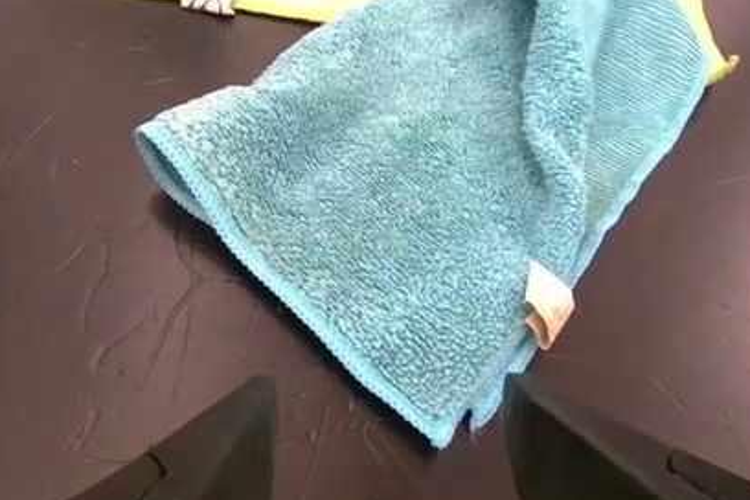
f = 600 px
Q: Would the hand remain short of the turquoise towel seen at (445, 186) following a 20 centimeters forward move along its axis? Answer yes or no.
A: No
Q: wrist camera: gripper needs up or down to point at the turquoise towel seen at (445, 186)?
A: Up
Q: The turquoise towel seen at (445, 186) - right of the hand or not? Answer yes or no.
A: Yes
